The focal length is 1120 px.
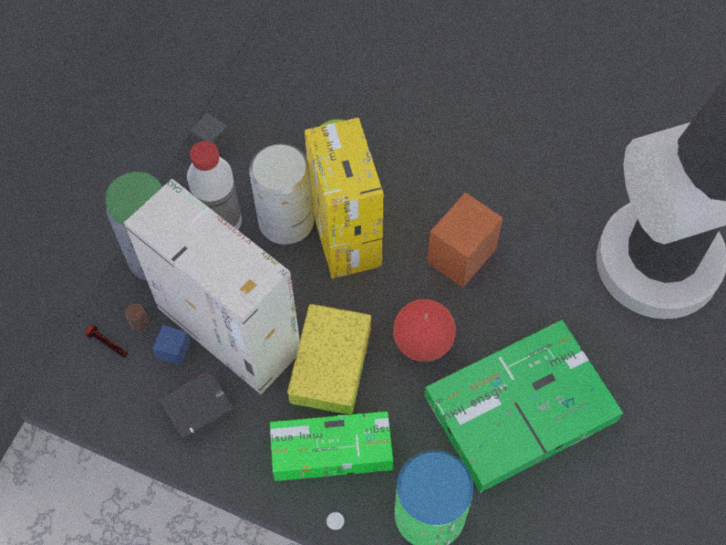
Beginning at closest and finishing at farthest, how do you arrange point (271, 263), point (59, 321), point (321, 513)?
point (271, 263) → point (321, 513) → point (59, 321)

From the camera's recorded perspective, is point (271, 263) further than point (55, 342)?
No

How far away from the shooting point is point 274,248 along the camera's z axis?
51.90 inches

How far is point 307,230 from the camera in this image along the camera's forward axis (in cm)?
131.3

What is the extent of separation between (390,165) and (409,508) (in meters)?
0.466

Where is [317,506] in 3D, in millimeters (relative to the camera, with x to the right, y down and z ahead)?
(-48, 246, 1180)

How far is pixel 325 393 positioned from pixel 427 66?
0.476 m

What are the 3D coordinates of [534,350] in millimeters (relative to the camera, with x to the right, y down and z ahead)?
(188, 85, 1228)

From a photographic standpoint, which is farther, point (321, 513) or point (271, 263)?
point (321, 513)

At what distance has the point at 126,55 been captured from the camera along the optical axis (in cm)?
183.0

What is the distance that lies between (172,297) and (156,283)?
2.5 cm

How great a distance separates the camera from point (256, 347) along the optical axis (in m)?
1.133

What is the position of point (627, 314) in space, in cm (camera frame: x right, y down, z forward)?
(30.1, 4.8, 127.8)

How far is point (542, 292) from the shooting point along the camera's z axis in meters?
1.291

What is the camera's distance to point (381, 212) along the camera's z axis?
119.2cm

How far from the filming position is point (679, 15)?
1471mm

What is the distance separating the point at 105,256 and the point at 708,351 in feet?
3.840

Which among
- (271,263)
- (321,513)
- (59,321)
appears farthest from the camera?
(59,321)

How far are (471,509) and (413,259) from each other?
30.1cm

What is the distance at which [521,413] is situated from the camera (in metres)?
1.195

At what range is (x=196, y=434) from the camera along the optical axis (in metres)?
1.206

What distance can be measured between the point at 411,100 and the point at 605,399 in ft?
1.496

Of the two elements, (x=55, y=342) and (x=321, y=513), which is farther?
(x=55, y=342)
